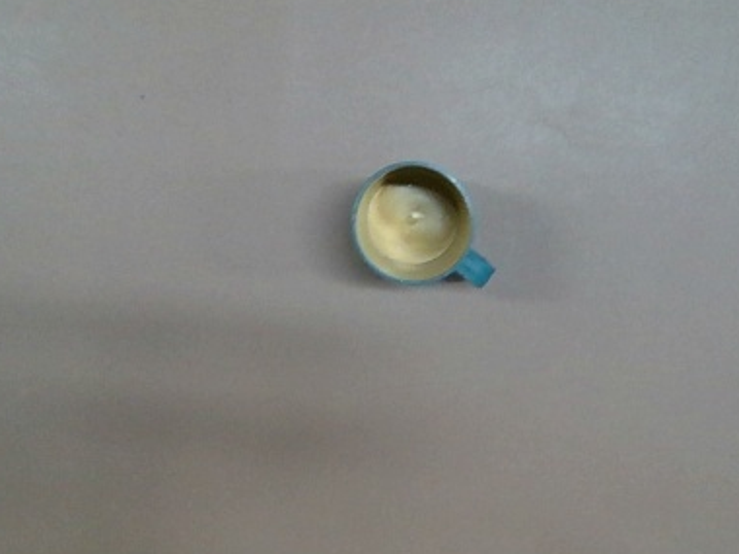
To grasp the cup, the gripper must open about 9 cm.
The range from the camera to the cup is 59 cm.
